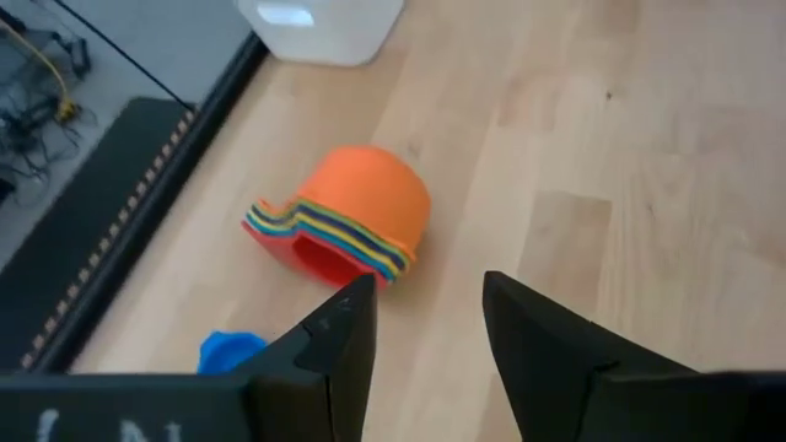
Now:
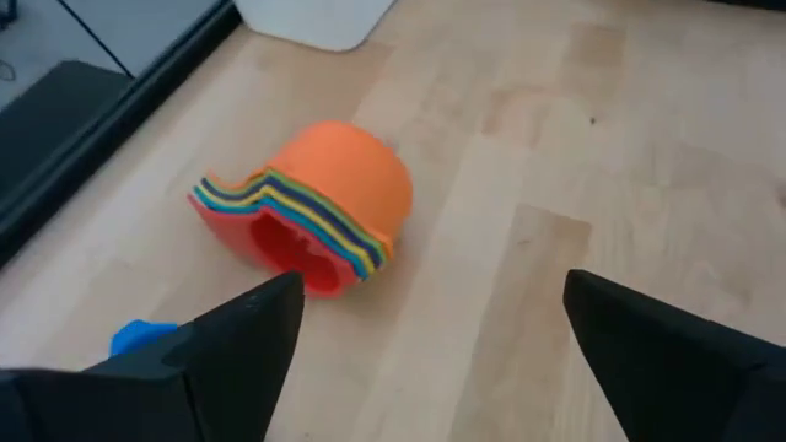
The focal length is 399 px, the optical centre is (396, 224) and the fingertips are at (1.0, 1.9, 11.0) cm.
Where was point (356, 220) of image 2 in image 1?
[378, 234]
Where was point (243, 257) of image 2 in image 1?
[294, 272]
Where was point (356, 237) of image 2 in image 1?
[380, 248]
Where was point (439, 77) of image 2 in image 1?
[452, 76]
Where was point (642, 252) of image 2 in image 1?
[666, 224]
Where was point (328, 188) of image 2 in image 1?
[350, 209]
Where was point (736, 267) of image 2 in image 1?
[769, 229]
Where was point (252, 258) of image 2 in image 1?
[301, 272]
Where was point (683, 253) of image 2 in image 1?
[709, 220]
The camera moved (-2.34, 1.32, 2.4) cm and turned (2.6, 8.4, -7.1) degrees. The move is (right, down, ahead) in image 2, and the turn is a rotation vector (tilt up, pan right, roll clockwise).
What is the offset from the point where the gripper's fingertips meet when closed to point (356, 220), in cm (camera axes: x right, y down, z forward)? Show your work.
In image 1: (378, 234)
Lens distortion: small
Without the rotation = (378, 234) rotated by (-2.6, -8.4, 7.1) degrees = (316, 246)
Shift in x = 316 − 356 = -40 px
Pixels from centre = 316 − 396 = -80 px
Depth = (focal length × move right − pixels from centre × move ahead) / shift = (399 × (-2.34) − (-80) × 2.4) / (-40) = (-933.66 − (-192)) / (-40) = -741.66 / (-40) = 18.5 cm
Right of the camera = (x − centre x) × depth / focal length = (356 − 396) × 18.5 / 399 = -1.9 cm
Down from the camera = (y − centre y) × depth / focal length = (220 − 224) × 18.5 / 399 = -0.2 cm
From the fingertips = (right, down, depth) − fingertips = (-1.9, -0.2, 18.5) − (1.0, 1.9, 11.0) = (-2.9, -2.1, 7.5) cm
Between the fingers? no
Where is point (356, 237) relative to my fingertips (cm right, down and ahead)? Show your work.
In image 1: (380, 248)
Lens distortion: small
Without the rotation = (380, 248) rotated by (-2.6, -8.4, 7.1) degrees = (317, 261)
Shift in x = 317 − 356 = -39 px
Pixels from centre = 317 − 396 = -79 px
Depth = (focal length × move right − pixels from centre × move ahead) / shift = (399 × (-2.34) − (-79) × 2.4) / (-39) = (-933.66 − (-189.6)) / (-39) = -744.06 / (-39) = 19.1 cm
Right of the camera = (x − centre x) × depth / focal length = (356 − 396) × 19.1 / 399 = -1.9 cm
Down from the camera = (y − centre y) × depth / focal length = (237 − 224) × 19.1 / 399 = 0.6 cm
From the fingertips = (right, down, depth) − fingertips = (-1.9, 0.6, 19.1) − (1.0, 1.9, 11.0) = (-2.9, -1.3, 8.1) cm
Between the fingers? no
